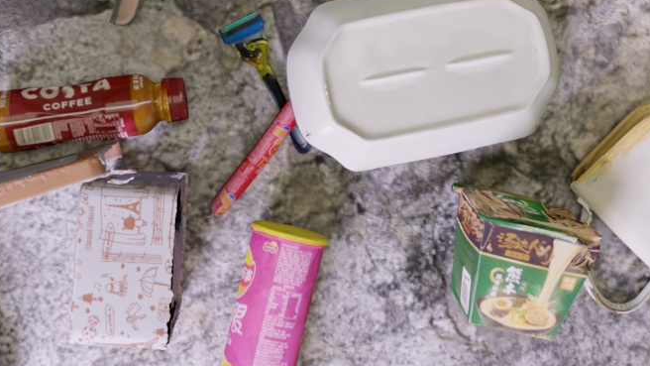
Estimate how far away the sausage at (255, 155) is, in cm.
84.3
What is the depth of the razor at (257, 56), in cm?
85.5
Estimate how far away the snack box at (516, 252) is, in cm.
82.0
